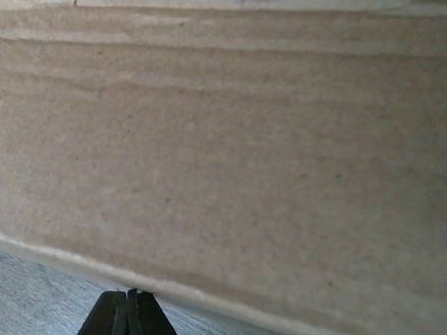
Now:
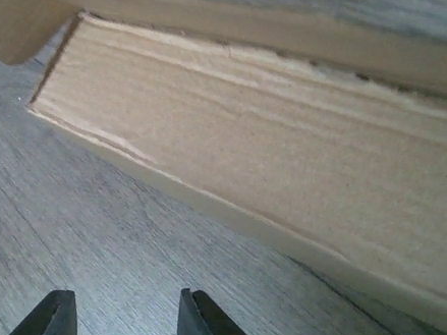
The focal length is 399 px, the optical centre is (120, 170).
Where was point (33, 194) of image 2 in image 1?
out of view
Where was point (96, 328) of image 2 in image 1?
out of view
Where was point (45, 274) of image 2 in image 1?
out of view
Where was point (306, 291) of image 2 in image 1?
out of view
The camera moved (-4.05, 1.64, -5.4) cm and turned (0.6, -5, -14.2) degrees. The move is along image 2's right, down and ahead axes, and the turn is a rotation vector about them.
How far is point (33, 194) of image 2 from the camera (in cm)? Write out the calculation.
In image 1: out of view, so can't triangulate
Depth by eye ~ 26.0 cm
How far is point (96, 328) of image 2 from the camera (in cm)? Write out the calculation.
In image 1: out of view, so can't triangulate
Depth by eye ~ 21.4 cm
